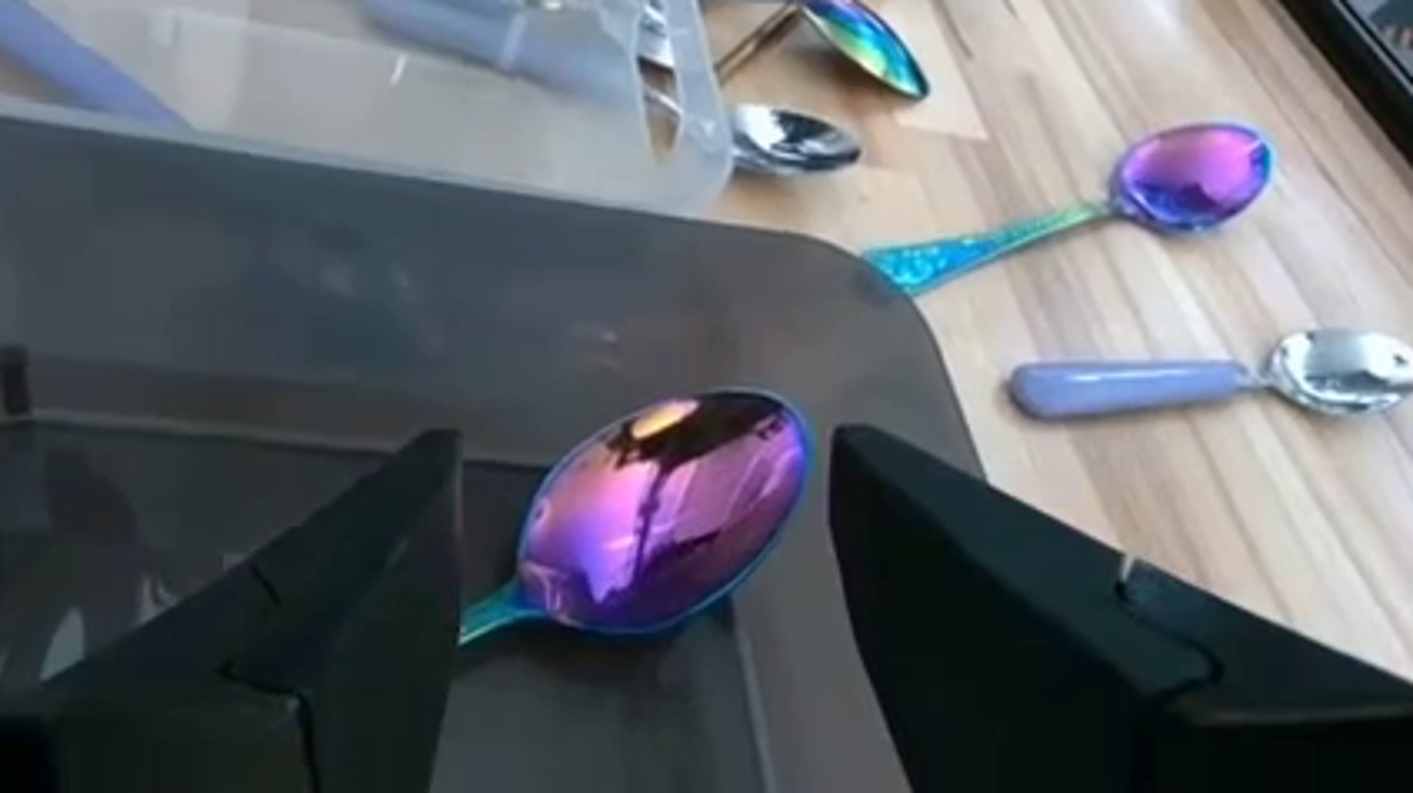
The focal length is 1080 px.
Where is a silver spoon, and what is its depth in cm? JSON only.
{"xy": [1344, 371], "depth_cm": 35.7}
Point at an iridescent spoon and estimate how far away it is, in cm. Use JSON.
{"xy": [671, 494], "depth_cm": 20.8}
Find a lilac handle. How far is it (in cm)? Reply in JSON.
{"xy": [1061, 388], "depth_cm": 32.2}
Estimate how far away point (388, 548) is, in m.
0.075
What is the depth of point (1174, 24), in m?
0.525
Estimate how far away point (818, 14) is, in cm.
39.4
